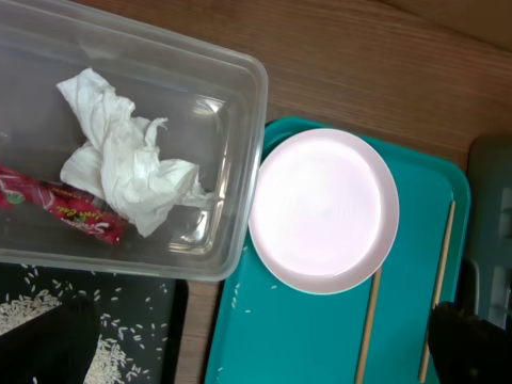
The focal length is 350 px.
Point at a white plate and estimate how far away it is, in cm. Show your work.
Location: (324, 217)
Edge pixels: (309, 292), (342, 132)
Size in pixels = sqrt((342 - 309)^2 + (292 - 132)^2) = 163 px
Actual size: about 18.6 cm
Distance = focal length * actual size / size in pixels = 350 * 18.6 / 163 = 39.9 cm
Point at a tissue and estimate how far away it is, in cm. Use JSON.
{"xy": [113, 169], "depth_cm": 30.0}
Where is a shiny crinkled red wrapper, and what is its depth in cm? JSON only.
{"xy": [14, 188], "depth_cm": 30.0}
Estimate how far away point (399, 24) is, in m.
0.445
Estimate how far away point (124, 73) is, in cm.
34.8
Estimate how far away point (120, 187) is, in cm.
30.2
